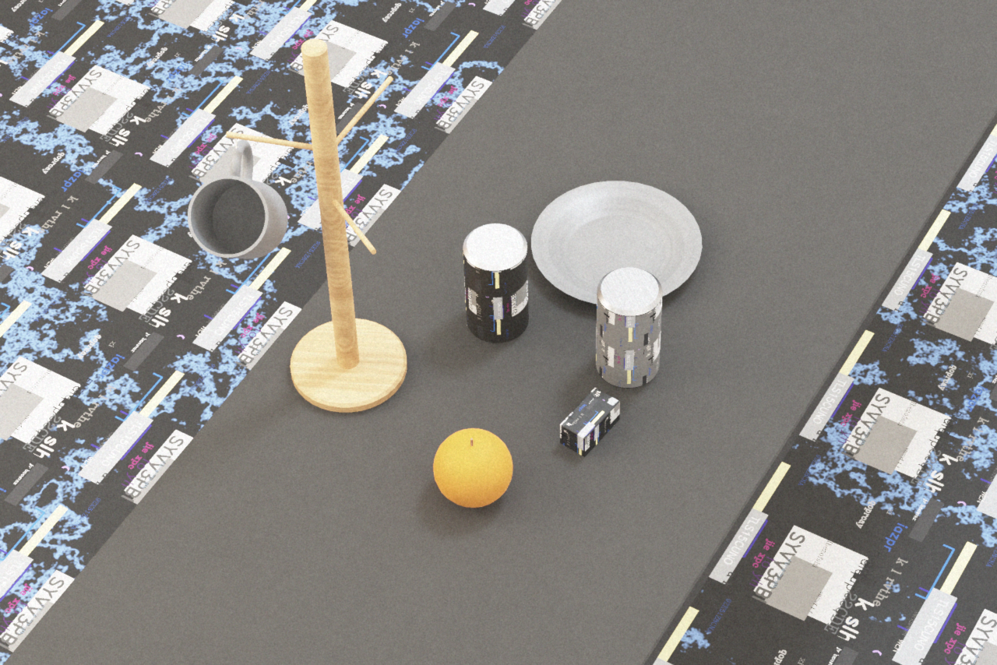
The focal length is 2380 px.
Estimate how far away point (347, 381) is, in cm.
247.0
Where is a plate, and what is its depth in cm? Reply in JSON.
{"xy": [614, 237], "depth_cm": 260.9}
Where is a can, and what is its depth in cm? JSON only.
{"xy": [628, 327], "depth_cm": 239.5}
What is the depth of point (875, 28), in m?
2.826
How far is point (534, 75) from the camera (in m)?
2.785
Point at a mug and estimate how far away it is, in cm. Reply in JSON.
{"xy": [237, 212], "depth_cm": 234.1}
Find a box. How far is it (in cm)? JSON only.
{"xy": [590, 422], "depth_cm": 240.5}
